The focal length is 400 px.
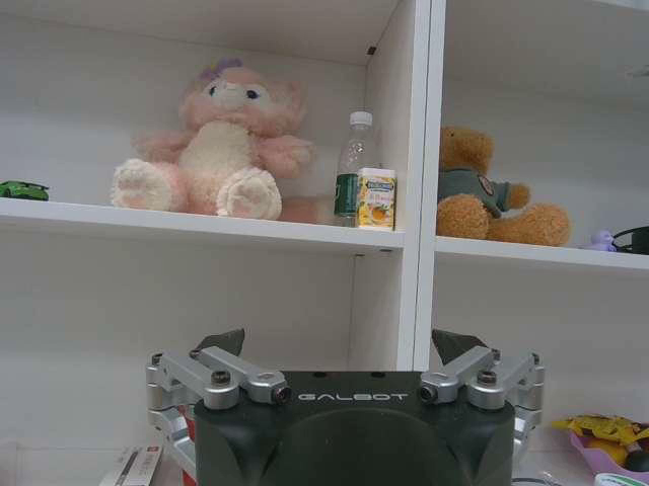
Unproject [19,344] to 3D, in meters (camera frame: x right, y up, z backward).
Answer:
(-0.457, -0.150, -0.601)

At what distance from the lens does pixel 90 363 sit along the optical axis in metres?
0.61

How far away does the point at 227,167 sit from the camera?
0.52m

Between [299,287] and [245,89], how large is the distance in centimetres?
31.8

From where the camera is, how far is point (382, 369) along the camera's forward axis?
0.49 meters

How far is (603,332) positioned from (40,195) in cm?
92.5

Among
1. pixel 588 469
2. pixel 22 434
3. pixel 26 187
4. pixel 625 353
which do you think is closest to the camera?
pixel 26 187

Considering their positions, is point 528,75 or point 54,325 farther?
point 528,75

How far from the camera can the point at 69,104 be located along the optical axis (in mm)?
628

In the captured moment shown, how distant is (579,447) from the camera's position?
2.033 feet

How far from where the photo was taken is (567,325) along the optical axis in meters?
0.73

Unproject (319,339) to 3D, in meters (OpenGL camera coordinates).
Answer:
(0.000, -0.157, -0.668)

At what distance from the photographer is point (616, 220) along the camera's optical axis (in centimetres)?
76.5

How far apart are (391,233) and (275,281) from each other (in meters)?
0.27

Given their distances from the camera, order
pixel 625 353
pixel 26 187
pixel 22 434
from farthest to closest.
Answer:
pixel 625 353 > pixel 22 434 > pixel 26 187

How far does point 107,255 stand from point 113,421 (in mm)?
259

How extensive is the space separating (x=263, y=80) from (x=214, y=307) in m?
0.36

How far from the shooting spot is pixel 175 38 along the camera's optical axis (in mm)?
651

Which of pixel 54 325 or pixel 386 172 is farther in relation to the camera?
pixel 54 325

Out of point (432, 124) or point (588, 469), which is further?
point (588, 469)

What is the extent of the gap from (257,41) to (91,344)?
1.815ft

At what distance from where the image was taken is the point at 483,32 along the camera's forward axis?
58.9 centimetres

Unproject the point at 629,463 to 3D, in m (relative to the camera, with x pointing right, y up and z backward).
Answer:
(0.457, -0.321, -0.585)
